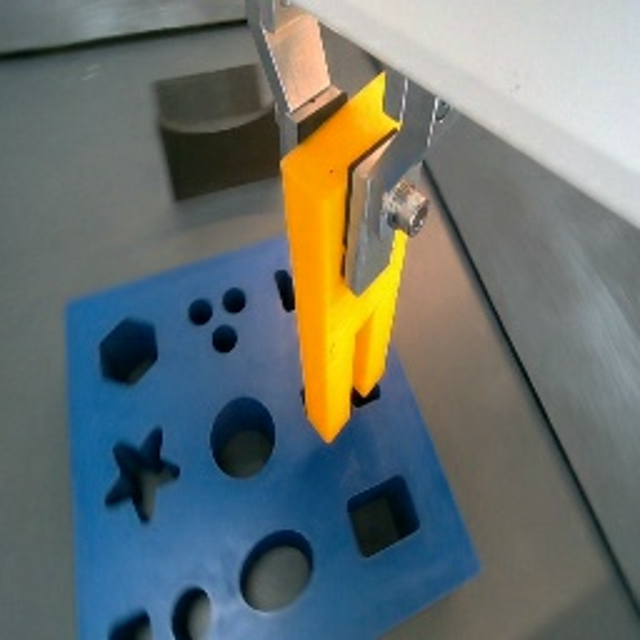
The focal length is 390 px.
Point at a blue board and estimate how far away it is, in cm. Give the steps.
Location: (163, 386)
Edge pixels: (74, 449), (428, 435)
Size in the image = sqrt((428 - 74)**2 + (449 - 435)**2) = 354 px
Physical size ~ 23.6 cm
Depth = focal length * physical size / size in the image = 390 * 23.6 / 354 = 26.0 cm
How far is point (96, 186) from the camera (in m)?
0.406
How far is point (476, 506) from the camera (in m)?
0.305
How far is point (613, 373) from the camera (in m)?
0.312
